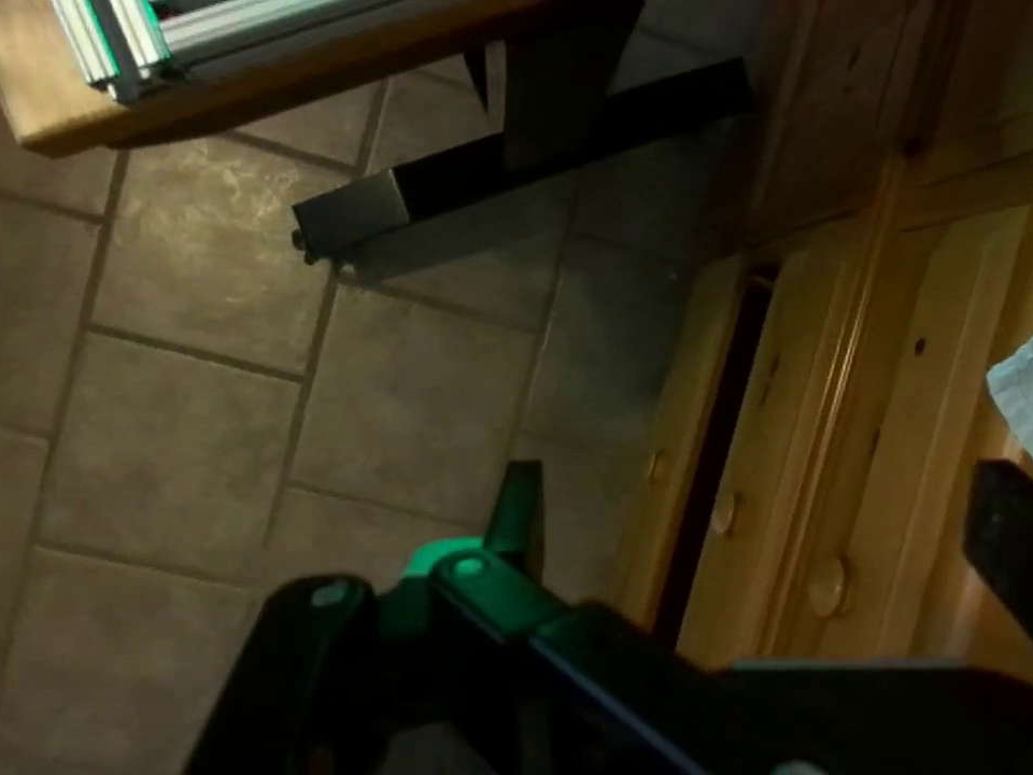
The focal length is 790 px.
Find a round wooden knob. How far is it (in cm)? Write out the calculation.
Location: (832, 577)
Opposite edges: (830, 559), (830, 616)
Size in pixels = 616 - 559 = 57 px
Actual size ≈ 3.9 cm
Distance = focal length × actual size / size in pixels = 790 × 3.9 / 57 = 54.1 cm
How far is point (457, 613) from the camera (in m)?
0.108
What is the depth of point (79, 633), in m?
1.110
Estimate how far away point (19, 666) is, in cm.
110.3
